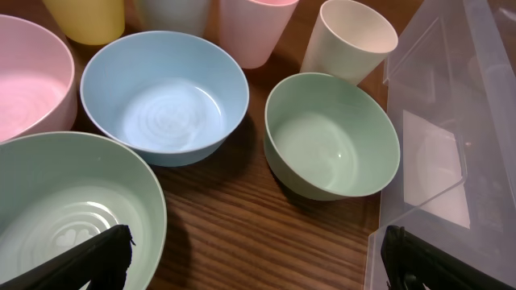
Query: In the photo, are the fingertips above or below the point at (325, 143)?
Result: Below.
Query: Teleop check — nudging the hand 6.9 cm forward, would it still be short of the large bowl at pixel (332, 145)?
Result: Yep.
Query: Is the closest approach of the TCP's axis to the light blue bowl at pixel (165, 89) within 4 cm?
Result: Nope.
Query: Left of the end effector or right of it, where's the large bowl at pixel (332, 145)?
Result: Right.
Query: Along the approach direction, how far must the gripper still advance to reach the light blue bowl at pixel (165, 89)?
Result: About 17.5 cm.
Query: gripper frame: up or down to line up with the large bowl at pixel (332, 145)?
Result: Down.
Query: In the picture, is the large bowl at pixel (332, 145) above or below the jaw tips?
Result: Above.
